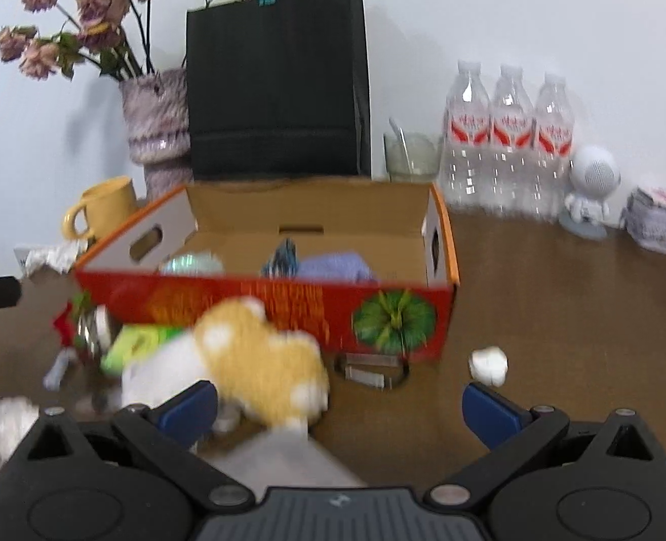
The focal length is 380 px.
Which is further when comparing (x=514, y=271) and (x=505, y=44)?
(x=505, y=44)

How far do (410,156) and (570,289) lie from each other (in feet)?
0.91

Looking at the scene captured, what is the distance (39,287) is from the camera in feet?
1.34

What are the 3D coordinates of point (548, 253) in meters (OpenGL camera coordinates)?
(0.271, 0.025, -0.419)

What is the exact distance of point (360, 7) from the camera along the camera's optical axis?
43.0cm

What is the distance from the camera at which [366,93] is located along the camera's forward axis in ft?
1.63

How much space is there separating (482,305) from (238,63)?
1.415 feet

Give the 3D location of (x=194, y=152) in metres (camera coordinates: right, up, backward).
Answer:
(-0.208, 0.180, -0.520)

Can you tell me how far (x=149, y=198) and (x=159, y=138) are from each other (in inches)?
4.64

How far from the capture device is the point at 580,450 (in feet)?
0.23

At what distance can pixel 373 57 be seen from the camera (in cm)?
49.8

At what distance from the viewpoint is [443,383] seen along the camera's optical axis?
25.2 centimetres

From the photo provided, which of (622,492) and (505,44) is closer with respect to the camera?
(622,492)

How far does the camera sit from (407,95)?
51.7 centimetres

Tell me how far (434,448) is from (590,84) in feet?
1.81

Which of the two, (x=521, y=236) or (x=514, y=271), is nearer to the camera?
(x=514, y=271)

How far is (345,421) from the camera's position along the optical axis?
0.753ft

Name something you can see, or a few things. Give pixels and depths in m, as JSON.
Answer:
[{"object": "box", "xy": [391, 314], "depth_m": 0.251}, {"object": "white wall", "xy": [492, 5], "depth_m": 0.407}]
